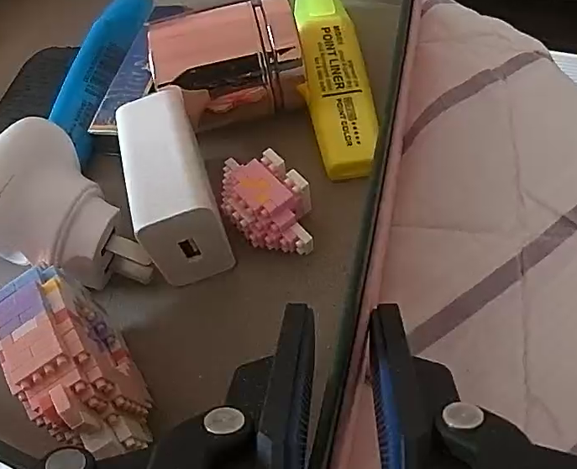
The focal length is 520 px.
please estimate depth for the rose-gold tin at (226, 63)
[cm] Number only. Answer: 16.7
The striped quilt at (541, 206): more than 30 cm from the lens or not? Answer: no
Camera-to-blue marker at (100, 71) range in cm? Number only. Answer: 20.4
